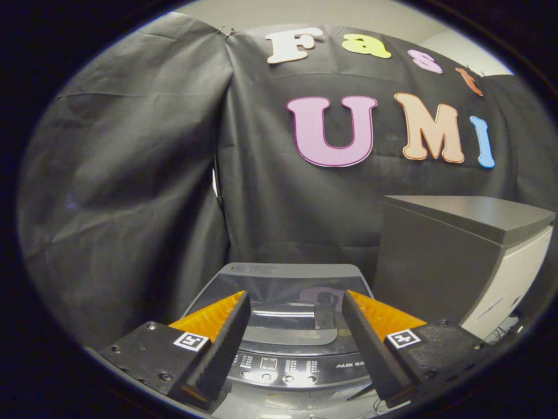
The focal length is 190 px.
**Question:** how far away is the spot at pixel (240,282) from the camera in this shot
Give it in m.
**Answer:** The spot at pixel (240,282) sits about 0.398m away.

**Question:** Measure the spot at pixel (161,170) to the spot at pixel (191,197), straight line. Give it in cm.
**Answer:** Just about 13.8cm.

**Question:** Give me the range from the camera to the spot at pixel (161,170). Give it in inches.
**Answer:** I'd estimate 16.4in.

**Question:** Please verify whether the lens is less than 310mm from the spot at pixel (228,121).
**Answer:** no

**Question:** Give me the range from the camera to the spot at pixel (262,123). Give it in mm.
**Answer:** About 617mm.

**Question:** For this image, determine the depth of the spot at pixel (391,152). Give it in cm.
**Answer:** Roughly 52.5cm.

